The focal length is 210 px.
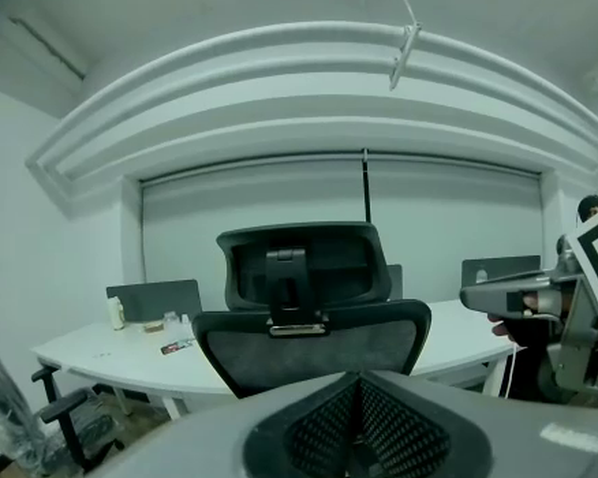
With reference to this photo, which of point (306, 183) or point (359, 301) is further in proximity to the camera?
point (306, 183)

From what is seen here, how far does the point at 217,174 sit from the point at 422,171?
1402 millimetres

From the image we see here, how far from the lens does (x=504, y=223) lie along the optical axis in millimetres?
1134

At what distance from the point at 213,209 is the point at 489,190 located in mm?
2025

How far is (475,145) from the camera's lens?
1.043m

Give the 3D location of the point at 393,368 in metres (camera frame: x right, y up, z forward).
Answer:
(0.198, -0.281, 0.359)

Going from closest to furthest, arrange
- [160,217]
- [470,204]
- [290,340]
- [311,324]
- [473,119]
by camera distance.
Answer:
[311,324]
[290,340]
[473,119]
[470,204]
[160,217]

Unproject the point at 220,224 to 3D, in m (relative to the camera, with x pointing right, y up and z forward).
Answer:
(-0.528, 0.103, 1.416)

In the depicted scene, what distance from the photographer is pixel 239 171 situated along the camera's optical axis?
4.663ft

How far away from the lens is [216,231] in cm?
141.7

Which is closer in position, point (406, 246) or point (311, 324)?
point (311, 324)

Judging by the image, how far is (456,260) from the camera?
1.182m

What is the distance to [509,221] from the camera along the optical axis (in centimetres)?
112.6

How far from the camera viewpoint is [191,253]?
1436mm

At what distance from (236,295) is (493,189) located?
1.848 m

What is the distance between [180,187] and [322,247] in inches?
59.26

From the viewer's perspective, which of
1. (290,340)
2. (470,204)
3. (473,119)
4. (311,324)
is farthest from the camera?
(470,204)

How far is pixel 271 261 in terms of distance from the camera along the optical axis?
0.964 ft

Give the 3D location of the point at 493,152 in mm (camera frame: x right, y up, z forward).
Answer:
(1313, 697, 1037)

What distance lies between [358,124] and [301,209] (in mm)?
628

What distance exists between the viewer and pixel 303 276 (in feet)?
0.926

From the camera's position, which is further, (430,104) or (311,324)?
(430,104)

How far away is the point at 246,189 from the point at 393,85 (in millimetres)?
1060
